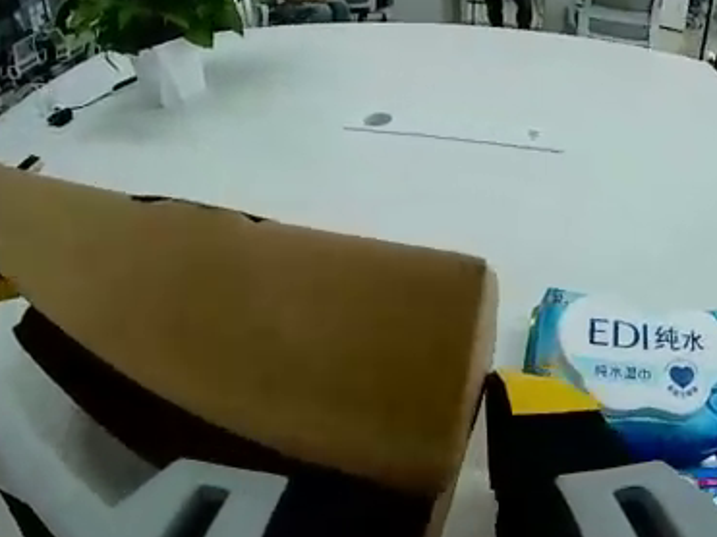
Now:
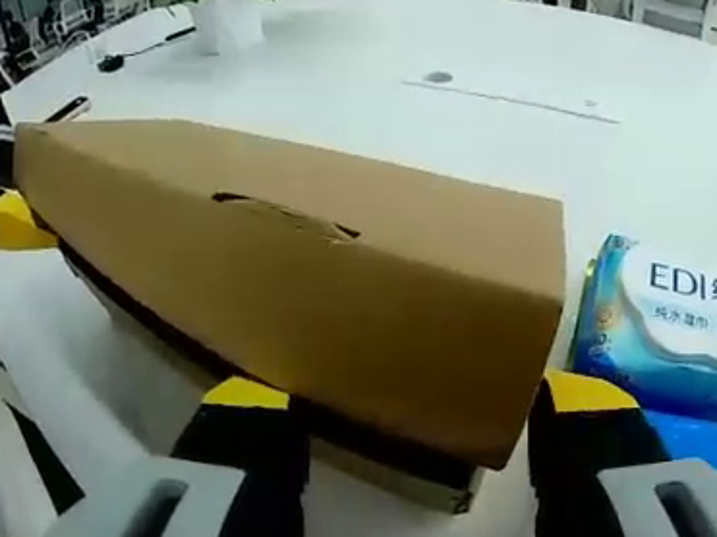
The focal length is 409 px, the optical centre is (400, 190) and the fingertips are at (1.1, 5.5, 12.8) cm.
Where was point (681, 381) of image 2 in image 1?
[628, 431]
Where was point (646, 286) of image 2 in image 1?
[585, 345]
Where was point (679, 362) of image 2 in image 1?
[623, 417]
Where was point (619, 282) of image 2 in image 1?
[558, 342]
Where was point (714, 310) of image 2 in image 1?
[657, 360]
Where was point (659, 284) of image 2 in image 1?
[599, 341]
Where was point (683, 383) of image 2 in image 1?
[630, 432]
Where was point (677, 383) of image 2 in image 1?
[624, 432]
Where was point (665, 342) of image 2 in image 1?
[606, 401]
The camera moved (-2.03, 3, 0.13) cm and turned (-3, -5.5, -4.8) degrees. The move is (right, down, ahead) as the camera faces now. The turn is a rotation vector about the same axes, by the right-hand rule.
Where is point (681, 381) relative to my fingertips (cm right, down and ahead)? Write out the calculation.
In image 1: (628, 431)
Lens distortion: too large to triangulate
Depth by eye ~ 15.1 cm
Right of the camera ~ 13.9 cm
Down from the camera ~ 9.5 cm
From the fingertips = (right, down, depth) - fingertips = (13.9, 9.5, 15.1) - (1.1, 5.5, 12.8) = (12.8, 4.0, 2.3) cm
Between the fingers? no
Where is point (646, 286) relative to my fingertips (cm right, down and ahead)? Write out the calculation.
In image 1: (585, 345)
Lens distortion: too large to triangulate
Depth by eye ~ 18.2 cm
Right of the camera ~ 12.9 cm
Down from the camera ~ 5.1 cm
From the fingertips = (right, down, depth) - fingertips = (12.9, 5.1, 18.2) - (1.1, 5.5, 12.8) = (11.8, -0.4, 5.4) cm
Between the fingers? no
